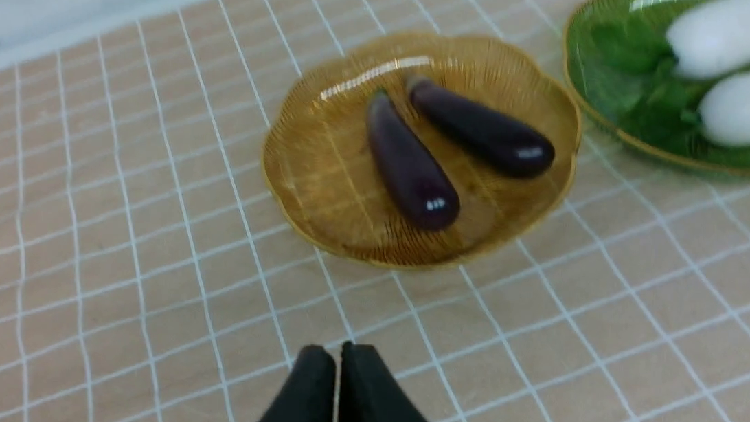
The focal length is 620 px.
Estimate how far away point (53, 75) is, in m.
0.68
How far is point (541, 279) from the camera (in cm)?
44.1
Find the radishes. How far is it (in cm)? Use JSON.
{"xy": [716, 31], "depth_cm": 47.7}
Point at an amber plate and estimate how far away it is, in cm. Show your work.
Location: (321, 181)
Endpoints: (264, 143), (575, 158)
Size in the image = √((575 - 264)² + (158 - 143)²) = 311 px
Real size ≈ 24.3 cm
Depth = focal length · real size / size in the image = 620 · 24.3 / 311 = 48.4 cm
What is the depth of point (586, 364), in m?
0.40
